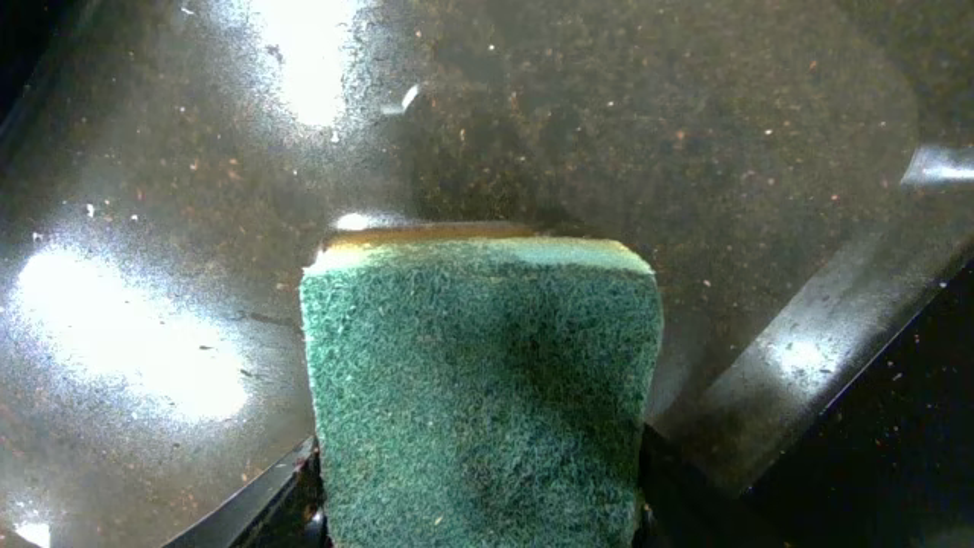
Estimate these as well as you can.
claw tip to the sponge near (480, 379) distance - 2.7 centimetres
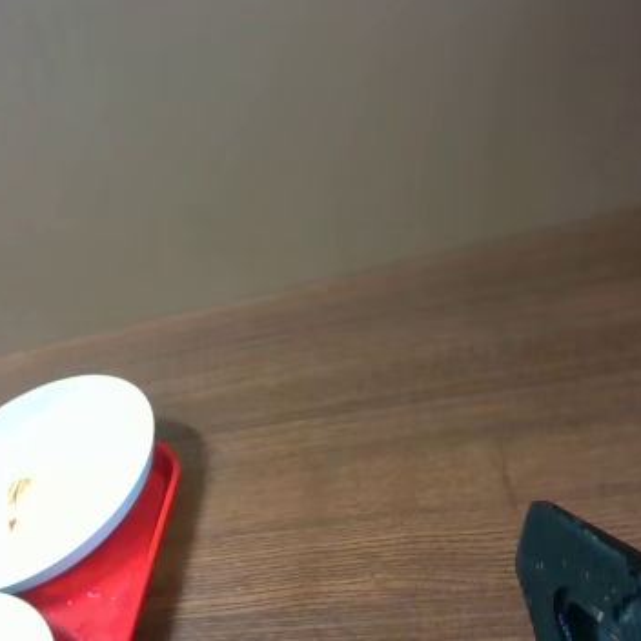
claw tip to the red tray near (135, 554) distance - 28.4 centimetres
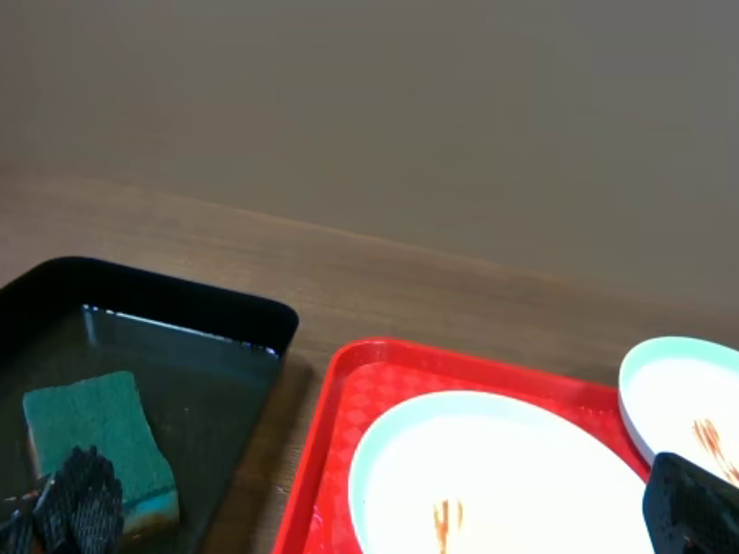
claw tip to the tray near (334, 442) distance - 24.2 centimetres
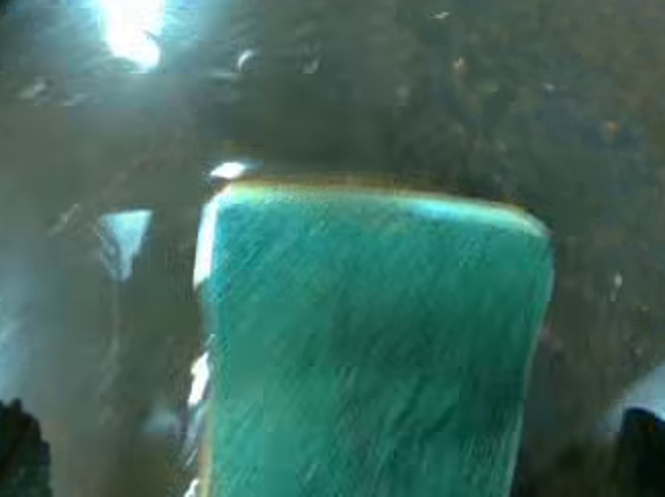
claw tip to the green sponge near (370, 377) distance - 1.5 centimetres
